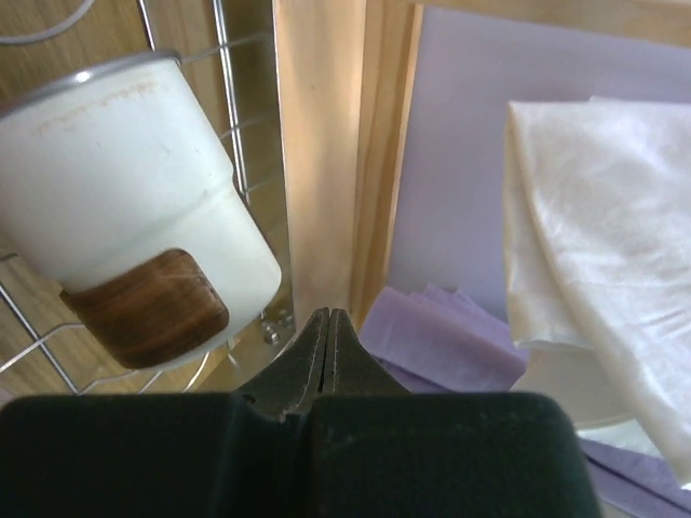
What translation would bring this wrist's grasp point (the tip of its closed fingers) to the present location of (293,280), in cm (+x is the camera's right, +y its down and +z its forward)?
(-5.0, -0.1, 28.3)

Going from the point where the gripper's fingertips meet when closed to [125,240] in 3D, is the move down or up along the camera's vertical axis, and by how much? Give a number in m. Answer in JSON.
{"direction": "up", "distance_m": 0.025}

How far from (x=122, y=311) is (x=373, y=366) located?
2.94 inches

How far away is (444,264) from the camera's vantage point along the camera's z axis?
20.67 inches

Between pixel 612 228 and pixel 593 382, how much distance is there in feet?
0.320

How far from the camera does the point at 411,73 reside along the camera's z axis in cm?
38.3

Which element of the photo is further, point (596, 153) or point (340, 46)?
point (340, 46)

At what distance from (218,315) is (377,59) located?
1.075ft

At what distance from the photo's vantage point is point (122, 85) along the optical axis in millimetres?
102

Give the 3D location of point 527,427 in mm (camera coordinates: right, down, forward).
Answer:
(14, 13, 32)

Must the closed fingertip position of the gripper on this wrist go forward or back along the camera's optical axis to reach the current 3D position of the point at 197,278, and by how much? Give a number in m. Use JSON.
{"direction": "back", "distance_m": 0.025}

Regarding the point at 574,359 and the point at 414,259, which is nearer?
the point at 574,359

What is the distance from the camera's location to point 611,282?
24.0 cm

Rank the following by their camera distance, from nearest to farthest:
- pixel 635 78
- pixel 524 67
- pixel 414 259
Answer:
1. pixel 635 78
2. pixel 524 67
3. pixel 414 259

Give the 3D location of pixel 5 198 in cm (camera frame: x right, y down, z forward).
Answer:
(-8.2, -1.5, 10.1)

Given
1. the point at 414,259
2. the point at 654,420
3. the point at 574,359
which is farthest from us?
the point at 414,259

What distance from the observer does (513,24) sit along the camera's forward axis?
333 mm

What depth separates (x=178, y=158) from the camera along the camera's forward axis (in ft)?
0.378

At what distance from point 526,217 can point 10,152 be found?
26.7 cm

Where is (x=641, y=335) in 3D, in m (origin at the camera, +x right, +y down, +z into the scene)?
(0.149, 0.037, 0.212)

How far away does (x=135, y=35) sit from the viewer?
0.646 feet

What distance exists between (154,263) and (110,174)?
0.026 metres

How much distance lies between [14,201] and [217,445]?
102mm

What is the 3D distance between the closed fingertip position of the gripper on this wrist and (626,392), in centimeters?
14.6

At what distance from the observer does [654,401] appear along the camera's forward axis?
18.5 cm

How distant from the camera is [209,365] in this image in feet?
1.159

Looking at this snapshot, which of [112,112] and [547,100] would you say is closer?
[112,112]
